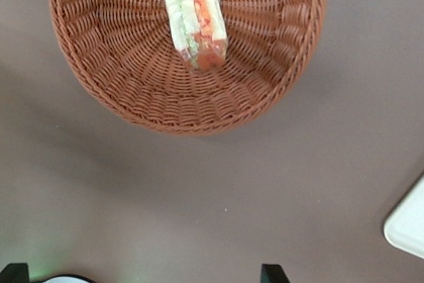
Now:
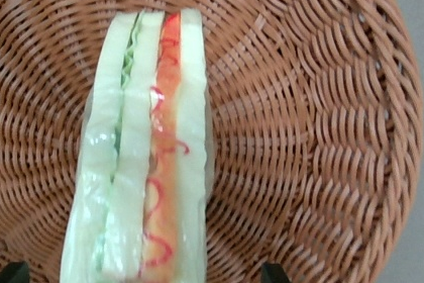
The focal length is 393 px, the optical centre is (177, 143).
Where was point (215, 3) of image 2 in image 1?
out of view
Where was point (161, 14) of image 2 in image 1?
out of view
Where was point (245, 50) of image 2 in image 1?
out of view
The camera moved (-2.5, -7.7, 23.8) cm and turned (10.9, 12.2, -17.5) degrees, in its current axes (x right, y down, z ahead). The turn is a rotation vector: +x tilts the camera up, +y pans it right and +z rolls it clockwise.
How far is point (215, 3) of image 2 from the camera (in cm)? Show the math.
Same point in image 1: out of view, so can't triangulate
Depth ≈ 21.6 cm
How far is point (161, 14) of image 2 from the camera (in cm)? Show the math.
Same point in image 1: out of view, so can't triangulate
Depth ≈ 18.4 cm
